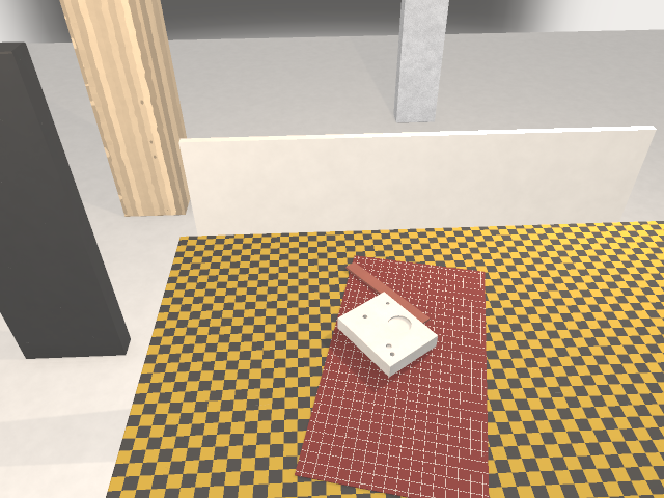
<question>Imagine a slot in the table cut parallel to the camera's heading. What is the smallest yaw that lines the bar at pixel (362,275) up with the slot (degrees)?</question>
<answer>39 degrees</answer>
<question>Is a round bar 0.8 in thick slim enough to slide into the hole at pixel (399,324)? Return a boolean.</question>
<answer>True</answer>
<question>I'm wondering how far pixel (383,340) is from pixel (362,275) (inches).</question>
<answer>7.8 in</answer>
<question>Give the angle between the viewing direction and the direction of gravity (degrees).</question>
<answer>51 degrees</answer>
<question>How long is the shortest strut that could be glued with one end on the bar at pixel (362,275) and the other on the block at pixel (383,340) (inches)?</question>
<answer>0.4 in</answer>
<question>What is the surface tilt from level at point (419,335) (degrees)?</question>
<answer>0 degrees</answer>
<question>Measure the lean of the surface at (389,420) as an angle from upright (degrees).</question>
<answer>90 degrees</answer>
